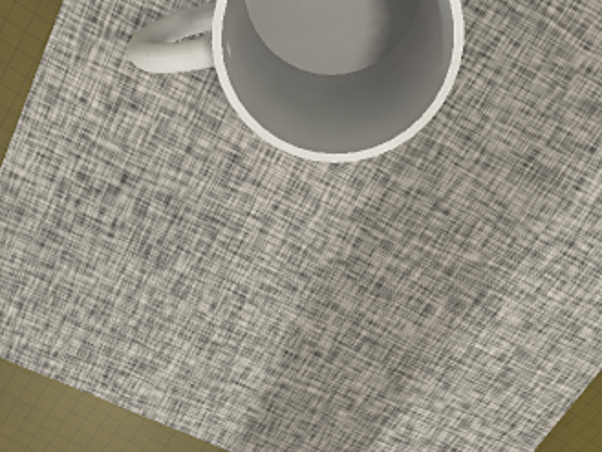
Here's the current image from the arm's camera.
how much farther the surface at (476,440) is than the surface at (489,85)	8.2 centimetres
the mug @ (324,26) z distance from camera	37.8 centimetres
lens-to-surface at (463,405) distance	46.4 centimetres
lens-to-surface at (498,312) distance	44.0 centimetres
